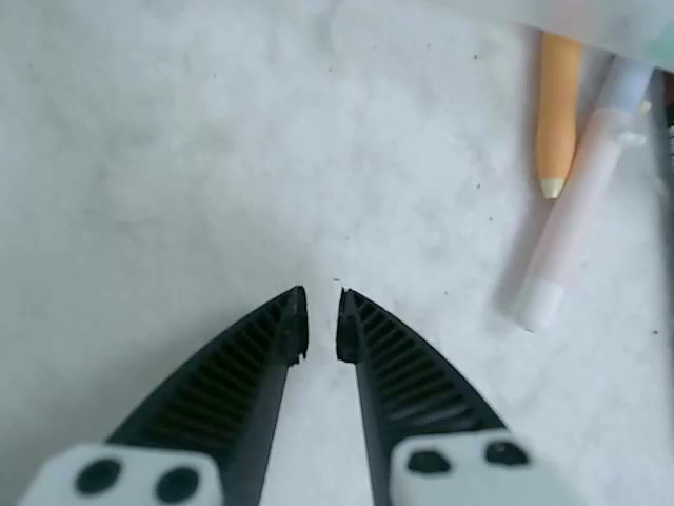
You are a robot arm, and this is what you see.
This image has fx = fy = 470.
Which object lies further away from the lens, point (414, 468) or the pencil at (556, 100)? The pencil at (556, 100).
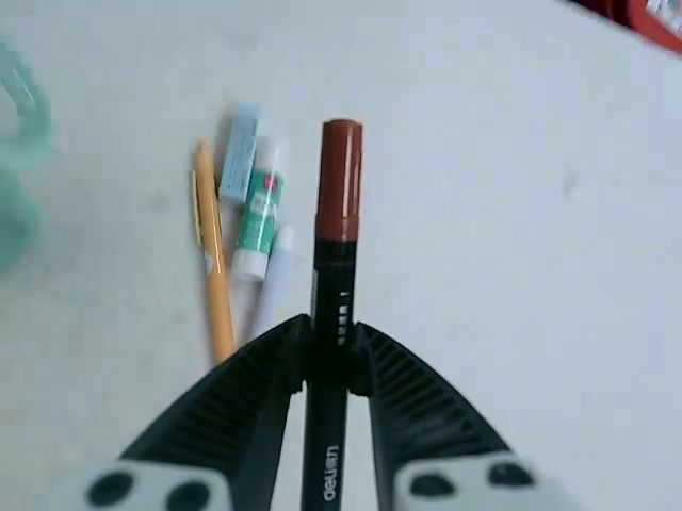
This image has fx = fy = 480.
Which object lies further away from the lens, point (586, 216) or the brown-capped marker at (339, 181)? Point (586, 216).
